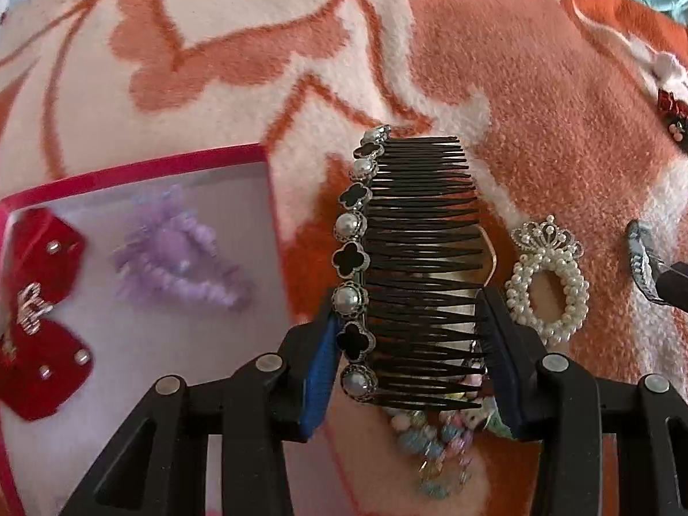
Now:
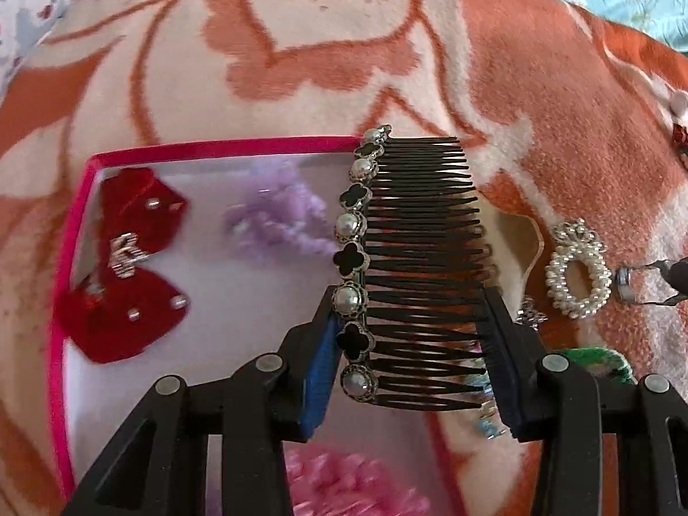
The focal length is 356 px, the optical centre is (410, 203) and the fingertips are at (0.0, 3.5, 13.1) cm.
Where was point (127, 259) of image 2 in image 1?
[33, 312]
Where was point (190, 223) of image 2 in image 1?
[87, 266]
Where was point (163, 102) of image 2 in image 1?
[70, 126]
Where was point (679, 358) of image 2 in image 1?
[675, 380]
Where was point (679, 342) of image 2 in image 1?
[675, 360]
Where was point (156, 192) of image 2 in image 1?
[56, 234]
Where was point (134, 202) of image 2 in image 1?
[36, 247]
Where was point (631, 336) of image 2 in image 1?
[616, 361]
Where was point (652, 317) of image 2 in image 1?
[642, 332]
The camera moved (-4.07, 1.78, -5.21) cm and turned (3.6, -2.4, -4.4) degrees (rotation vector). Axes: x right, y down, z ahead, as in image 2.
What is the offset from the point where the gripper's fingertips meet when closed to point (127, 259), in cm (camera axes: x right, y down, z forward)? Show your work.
In image 1: (33, 312)
Lens distortion: too large to triangulate
Estimated depth ≈ 15.8 cm
Right of the camera ≈ -16.6 cm
Down from the camera ≈ 3.3 cm
Offset = (right, down, depth) − fingertips = (-16.6, 3.3, 15.8) − (0.0, 3.5, 13.1) = (-16.6, -0.2, 2.7) cm
Between the fingers? no
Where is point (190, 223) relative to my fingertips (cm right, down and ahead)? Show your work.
In image 1: (87, 266)
Lens distortion: too large to triangulate
Estimated depth ≈ 19.5 cm
Right of the camera ≈ -14.0 cm
Down from the camera ≈ 1.3 cm
Offset = (right, down, depth) − fingertips = (-14.0, 1.3, 19.5) − (0.0, 3.5, 13.1) = (-14.0, -2.2, 6.4) cm
Between the fingers? no
